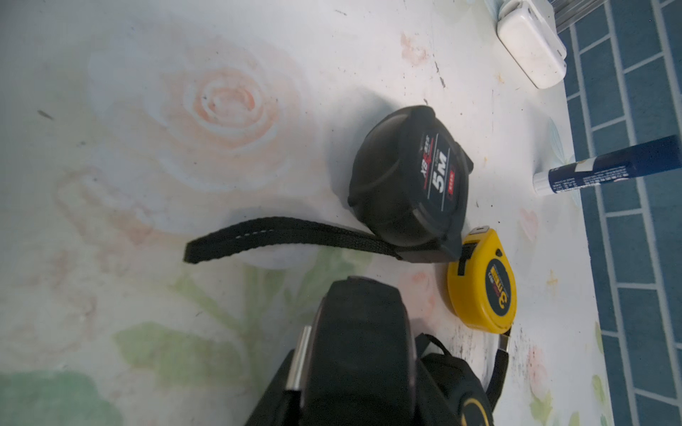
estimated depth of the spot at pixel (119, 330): 0.087 m
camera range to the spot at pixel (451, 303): 0.175 m
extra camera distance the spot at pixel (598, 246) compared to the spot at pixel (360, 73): 0.196 m
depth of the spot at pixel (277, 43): 0.133 m
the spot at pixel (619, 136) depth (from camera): 0.349 m
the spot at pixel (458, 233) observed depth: 0.128 m
